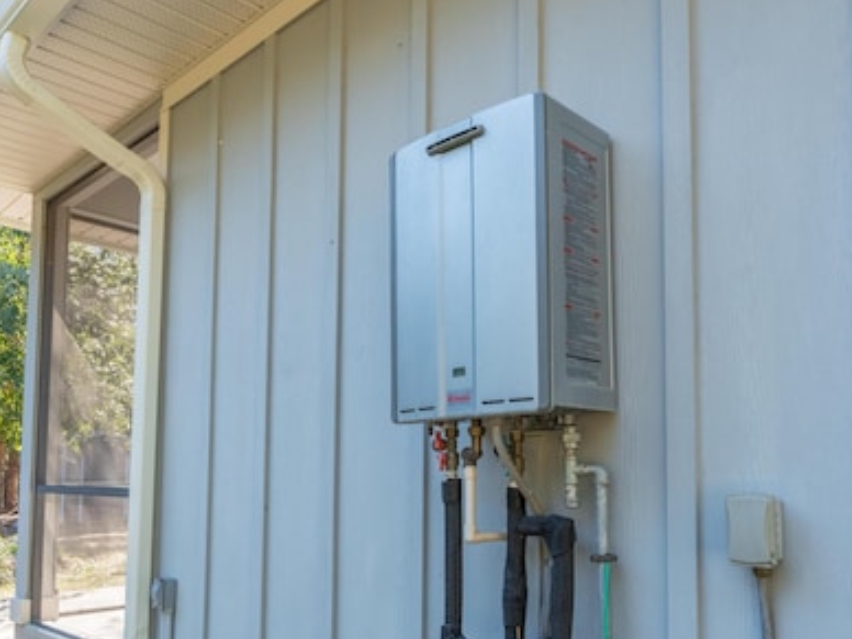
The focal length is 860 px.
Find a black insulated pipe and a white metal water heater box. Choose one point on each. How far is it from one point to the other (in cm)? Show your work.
Black insulated pipe: at (514, 591), depth ≈ 182.3 cm
White metal water heater box: at (503, 266), depth ≈ 170.1 cm
Gap in the image plane ≈ 66.7 cm
Depth gap = 182.3 - 170.1 = 12.2 cm
Total distance = sqrt(gap in the image plane^2 + depth gap^2) = sqrt(66.7^2 + 12.2^2) = 67.8 cm
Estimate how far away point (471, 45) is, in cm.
216.3
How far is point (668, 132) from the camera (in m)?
1.75
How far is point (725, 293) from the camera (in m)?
1.67
